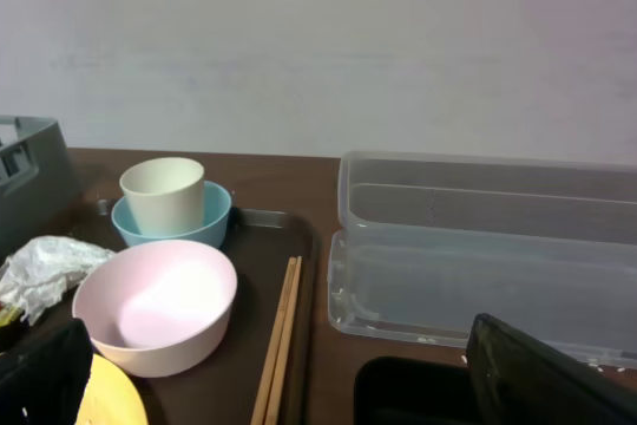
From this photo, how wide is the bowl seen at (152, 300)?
about 0.115 meters

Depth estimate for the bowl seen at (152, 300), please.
about 0.331 meters

